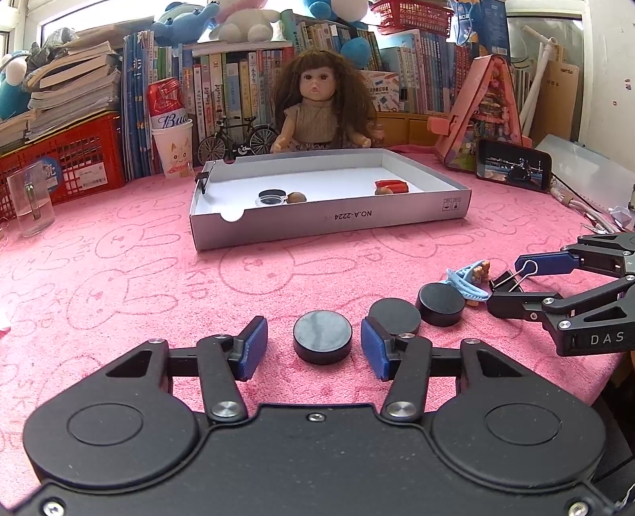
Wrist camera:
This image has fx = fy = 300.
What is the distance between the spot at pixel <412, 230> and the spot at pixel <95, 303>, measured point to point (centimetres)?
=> approximately 30.4 cm
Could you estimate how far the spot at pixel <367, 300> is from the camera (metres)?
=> approximately 0.203 m
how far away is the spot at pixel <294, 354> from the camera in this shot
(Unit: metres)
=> approximately 0.162 m
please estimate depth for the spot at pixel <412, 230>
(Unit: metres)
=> approximately 0.297 m
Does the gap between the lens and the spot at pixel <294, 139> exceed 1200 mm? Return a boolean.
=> false
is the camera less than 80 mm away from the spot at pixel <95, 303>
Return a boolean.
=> false
